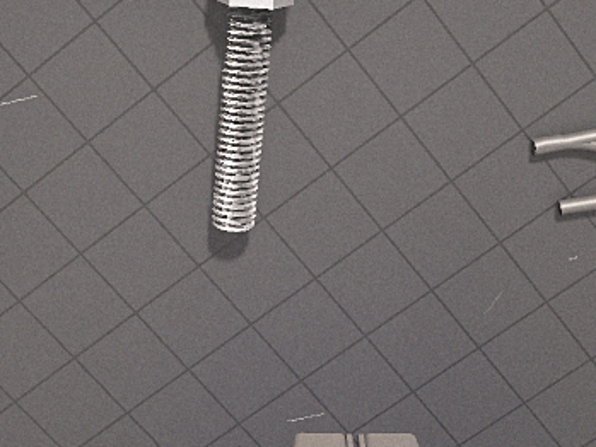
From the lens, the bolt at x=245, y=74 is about 0.336 meters away.
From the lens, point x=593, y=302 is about 0.395 meters away.
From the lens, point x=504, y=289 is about 0.392 meters away.
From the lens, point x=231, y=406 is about 0.408 meters away.
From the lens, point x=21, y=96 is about 0.357 meters away.
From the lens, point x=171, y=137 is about 0.364 meters away.
